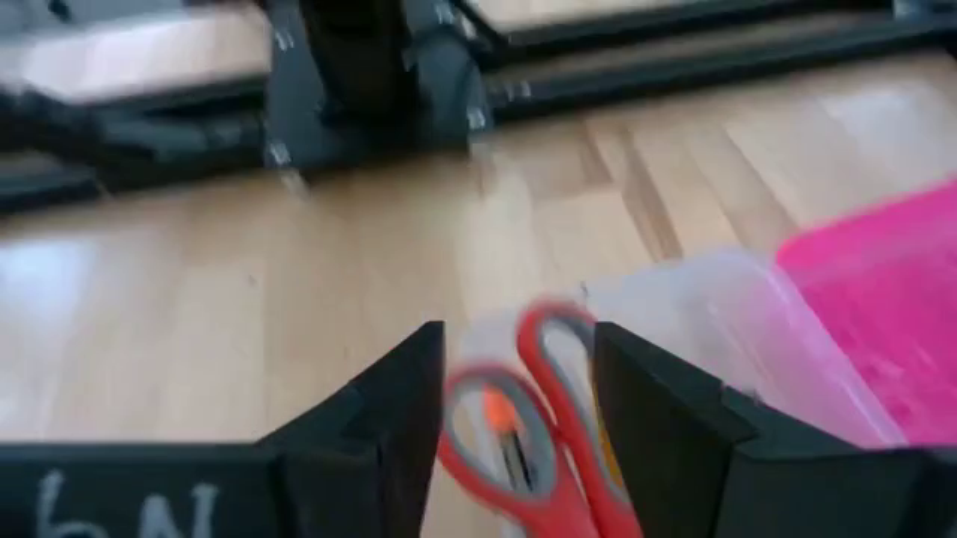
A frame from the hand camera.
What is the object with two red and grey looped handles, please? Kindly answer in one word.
Scissors

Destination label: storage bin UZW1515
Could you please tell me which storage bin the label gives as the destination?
The label gives storage bin UZW1515 as the destination.

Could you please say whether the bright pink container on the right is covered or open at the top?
It appears to be open at the top.

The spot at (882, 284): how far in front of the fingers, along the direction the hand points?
9.8 cm

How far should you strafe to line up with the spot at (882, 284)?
16.5 cm right

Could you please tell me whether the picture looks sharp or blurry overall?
The picture looks blurry overall, especially in the background.

